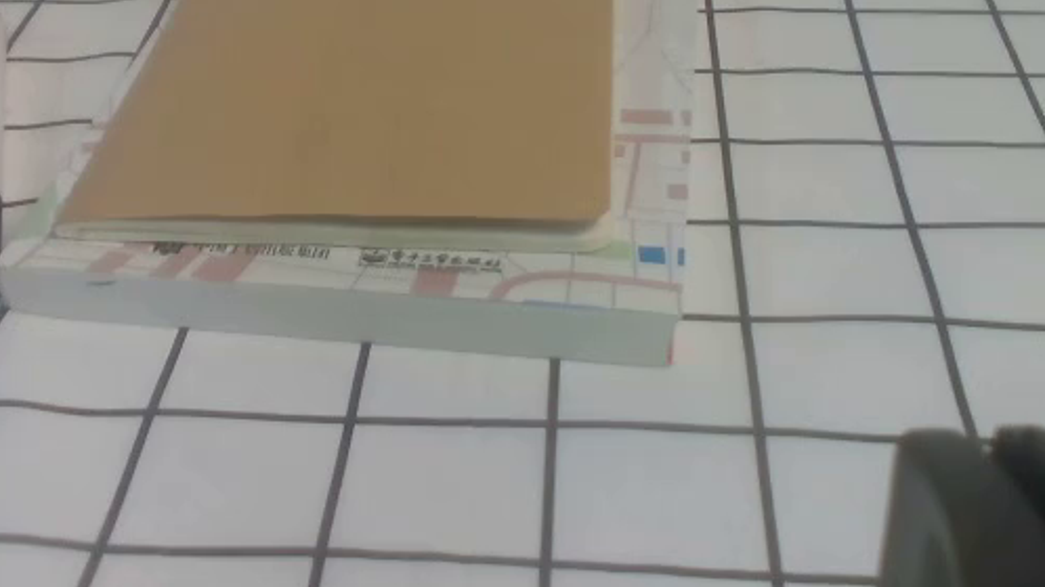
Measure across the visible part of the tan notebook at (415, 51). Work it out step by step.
Physical size ≈ 13.8 cm
Opposite edges: (155, 47), (612, 55)
Size in pixels = √((612 − 155)² + (55 − 47)²) = 457 px
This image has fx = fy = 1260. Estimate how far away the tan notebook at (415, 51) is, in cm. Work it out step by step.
Depth = focal length × physical size / size in pixels = 1260 × 13.8 / 457 = 38.0 cm
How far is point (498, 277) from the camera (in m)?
0.310
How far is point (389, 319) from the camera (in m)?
0.312
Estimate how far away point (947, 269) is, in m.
0.332
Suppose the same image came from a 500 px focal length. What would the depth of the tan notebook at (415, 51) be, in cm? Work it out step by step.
Depth = focal length × physical size / size in pixels = 500 × 13.8 / 457 = 15.1 cm
